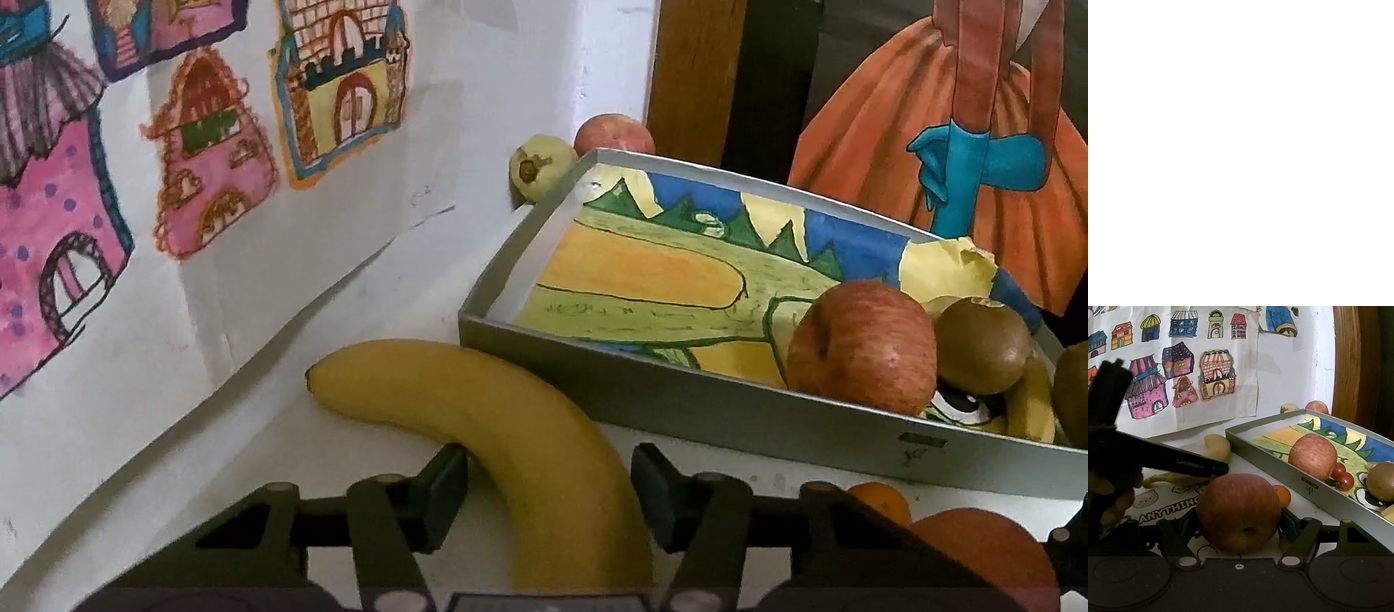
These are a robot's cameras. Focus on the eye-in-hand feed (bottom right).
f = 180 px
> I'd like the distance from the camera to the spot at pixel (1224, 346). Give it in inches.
about 11.8 inches
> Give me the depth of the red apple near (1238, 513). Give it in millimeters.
about 103 millimeters
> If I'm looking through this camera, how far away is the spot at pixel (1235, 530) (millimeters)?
about 103 millimeters
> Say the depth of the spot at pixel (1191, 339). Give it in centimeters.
about 26.1 centimeters
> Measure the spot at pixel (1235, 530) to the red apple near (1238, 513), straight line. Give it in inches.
about 0.5 inches
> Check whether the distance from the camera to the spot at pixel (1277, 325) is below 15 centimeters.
no
